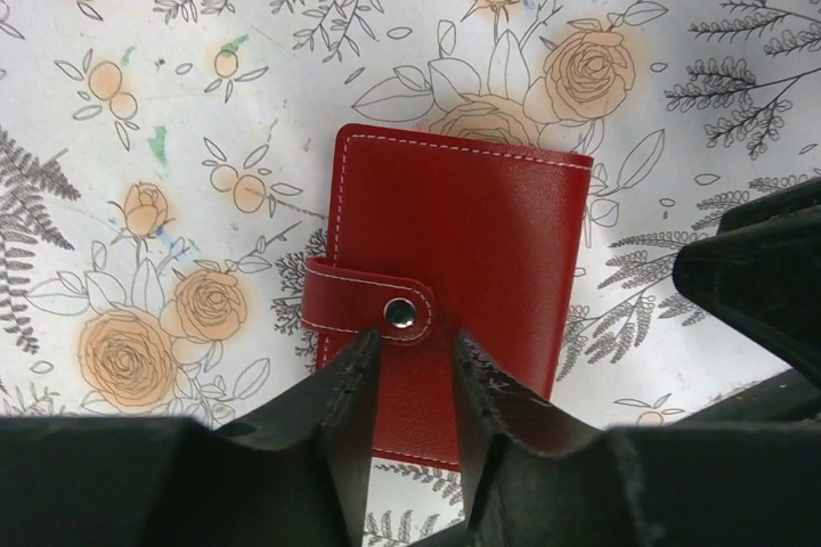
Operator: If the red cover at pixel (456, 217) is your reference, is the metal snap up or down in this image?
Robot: Down.
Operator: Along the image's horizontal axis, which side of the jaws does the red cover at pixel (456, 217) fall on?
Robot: Right.
